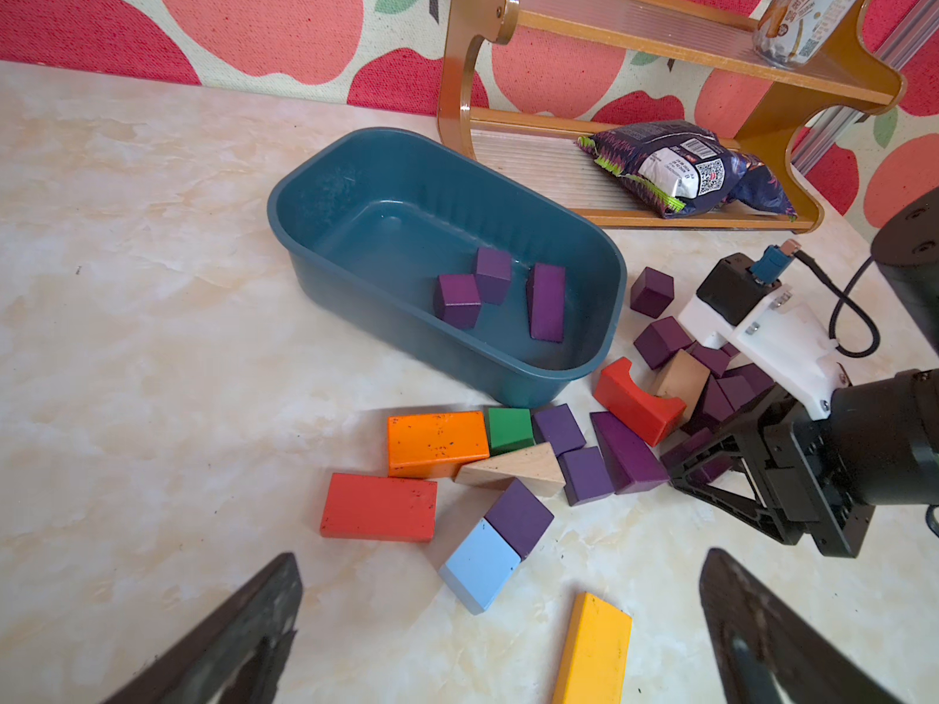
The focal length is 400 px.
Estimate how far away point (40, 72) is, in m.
0.356
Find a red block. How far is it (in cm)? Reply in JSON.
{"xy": [378, 507], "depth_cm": 21.8}
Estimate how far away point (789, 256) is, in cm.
20.6
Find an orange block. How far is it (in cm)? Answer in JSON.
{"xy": [435, 443], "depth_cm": 23.1}
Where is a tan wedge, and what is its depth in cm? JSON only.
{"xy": [519, 470], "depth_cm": 23.6}
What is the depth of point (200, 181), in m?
0.333
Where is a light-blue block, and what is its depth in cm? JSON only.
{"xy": [481, 571], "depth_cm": 20.1}
